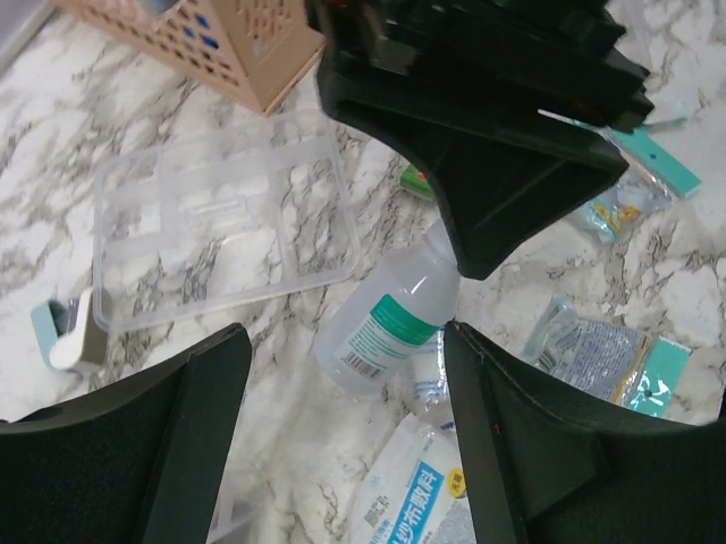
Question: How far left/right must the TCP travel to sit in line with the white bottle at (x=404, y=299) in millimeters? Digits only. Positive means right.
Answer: +24

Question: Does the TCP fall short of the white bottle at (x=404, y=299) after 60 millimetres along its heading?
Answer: No

